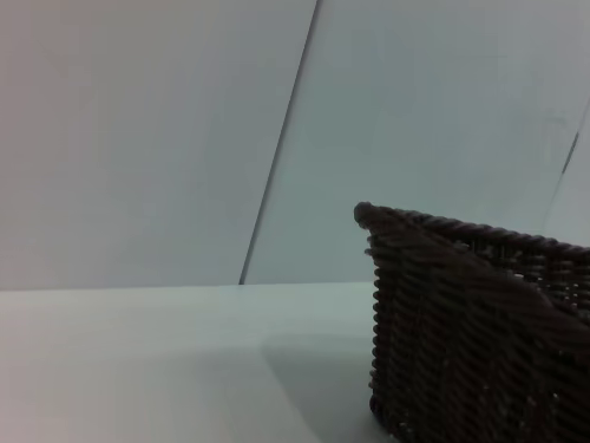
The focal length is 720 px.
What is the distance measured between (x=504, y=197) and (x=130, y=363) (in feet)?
1.329

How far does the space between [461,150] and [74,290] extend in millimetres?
328

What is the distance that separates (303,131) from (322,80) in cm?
3.6

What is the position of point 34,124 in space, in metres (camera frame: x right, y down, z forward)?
(-0.137, -0.051, 0.380)

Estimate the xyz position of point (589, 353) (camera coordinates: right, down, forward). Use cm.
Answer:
(9.6, 4.3, 23.7)

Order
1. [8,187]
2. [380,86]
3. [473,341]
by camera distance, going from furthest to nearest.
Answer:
[380,86]
[8,187]
[473,341]

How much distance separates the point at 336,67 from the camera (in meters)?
0.480

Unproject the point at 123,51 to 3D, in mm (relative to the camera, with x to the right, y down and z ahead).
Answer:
(-93, -93, 392)

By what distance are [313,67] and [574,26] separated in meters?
0.281

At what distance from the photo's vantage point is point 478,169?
0.617 m

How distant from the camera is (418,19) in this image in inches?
19.97

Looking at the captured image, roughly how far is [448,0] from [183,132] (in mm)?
223

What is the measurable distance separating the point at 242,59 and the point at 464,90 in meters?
0.209

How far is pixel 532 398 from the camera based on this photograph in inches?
10.60

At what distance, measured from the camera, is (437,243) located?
303 millimetres

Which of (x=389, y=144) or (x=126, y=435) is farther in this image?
(x=389, y=144)

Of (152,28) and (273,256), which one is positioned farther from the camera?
(273,256)

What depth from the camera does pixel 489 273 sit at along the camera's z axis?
10.83 inches

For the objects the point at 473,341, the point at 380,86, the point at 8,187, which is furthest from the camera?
the point at 380,86

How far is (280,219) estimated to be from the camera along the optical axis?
508 millimetres

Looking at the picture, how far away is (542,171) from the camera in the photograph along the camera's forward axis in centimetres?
67.6

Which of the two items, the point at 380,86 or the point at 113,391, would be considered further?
the point at 380,86

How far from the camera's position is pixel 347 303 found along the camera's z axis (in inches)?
21.64
